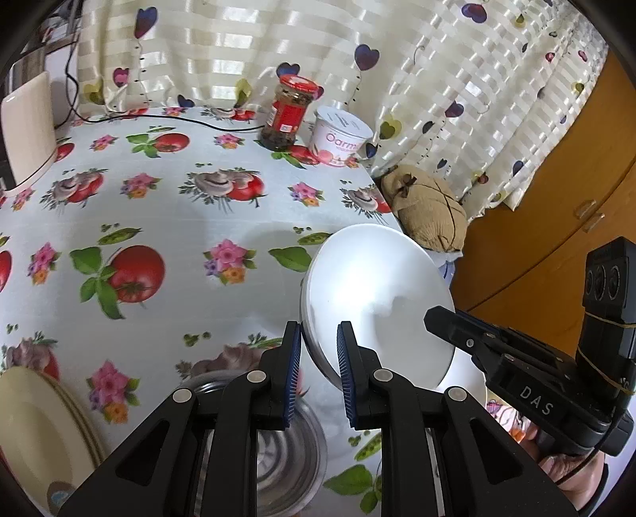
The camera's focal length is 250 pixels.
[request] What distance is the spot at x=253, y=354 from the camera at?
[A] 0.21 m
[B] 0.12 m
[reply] A
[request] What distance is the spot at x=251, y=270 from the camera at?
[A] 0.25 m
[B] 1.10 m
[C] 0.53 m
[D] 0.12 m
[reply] A
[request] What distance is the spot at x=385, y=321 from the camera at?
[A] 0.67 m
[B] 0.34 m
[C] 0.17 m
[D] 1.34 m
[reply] C
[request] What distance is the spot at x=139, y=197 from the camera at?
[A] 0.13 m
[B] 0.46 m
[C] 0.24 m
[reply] C
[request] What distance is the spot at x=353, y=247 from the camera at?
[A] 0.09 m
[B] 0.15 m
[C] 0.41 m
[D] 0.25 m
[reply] B
